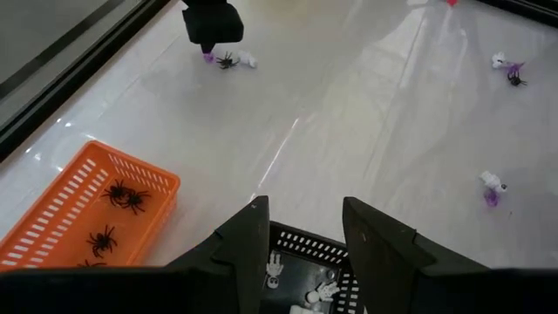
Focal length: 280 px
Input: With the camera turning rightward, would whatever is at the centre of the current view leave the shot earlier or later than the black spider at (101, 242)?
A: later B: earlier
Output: A
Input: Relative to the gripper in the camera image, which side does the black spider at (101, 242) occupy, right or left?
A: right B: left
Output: B
